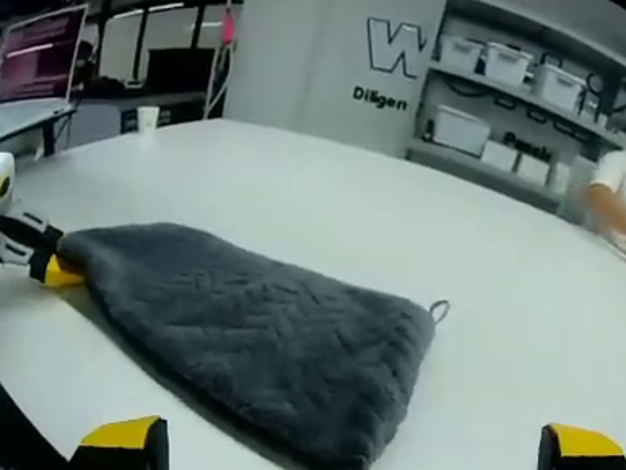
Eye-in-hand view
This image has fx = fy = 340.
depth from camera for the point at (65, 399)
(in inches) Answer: 7.3 inches
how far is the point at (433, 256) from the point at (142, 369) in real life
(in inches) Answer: 16.8 inches
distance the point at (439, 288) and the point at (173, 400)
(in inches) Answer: 13.4 inches
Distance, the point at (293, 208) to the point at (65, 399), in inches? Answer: 17.7 inches
